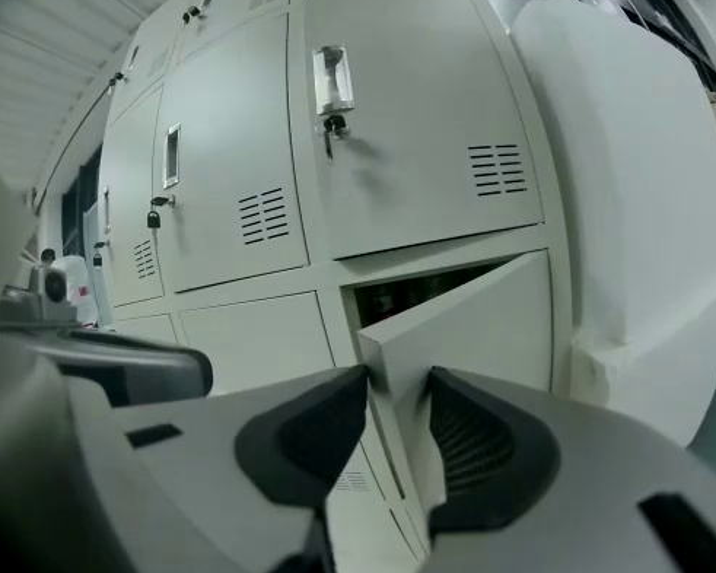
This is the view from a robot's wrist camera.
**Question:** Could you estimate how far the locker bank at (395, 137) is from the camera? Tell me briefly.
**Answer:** The locker bank at (395, 137) sits about 204 mm away.

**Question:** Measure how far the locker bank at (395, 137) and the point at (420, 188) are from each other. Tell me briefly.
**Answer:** Roughly 64 mm in a straight line.

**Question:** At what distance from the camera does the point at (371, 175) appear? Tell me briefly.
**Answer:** I'd estimate 215 mm.

